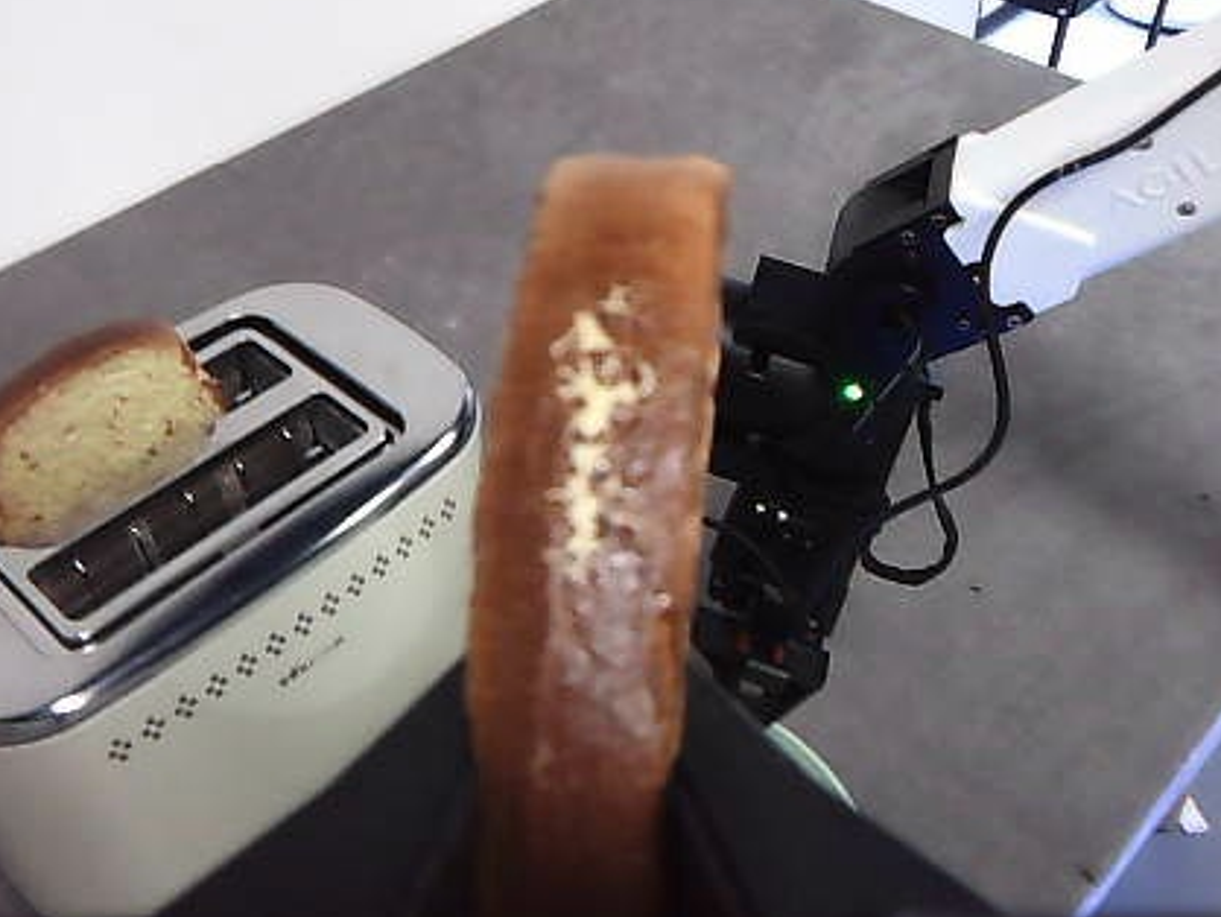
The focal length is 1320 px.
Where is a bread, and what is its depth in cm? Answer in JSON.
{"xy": [112, 413], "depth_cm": 53.3}
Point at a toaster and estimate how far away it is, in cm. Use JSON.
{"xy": [129, 696], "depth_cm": 46.8}
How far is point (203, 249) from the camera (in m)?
0.933
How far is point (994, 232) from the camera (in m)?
0.479
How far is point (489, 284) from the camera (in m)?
0.897
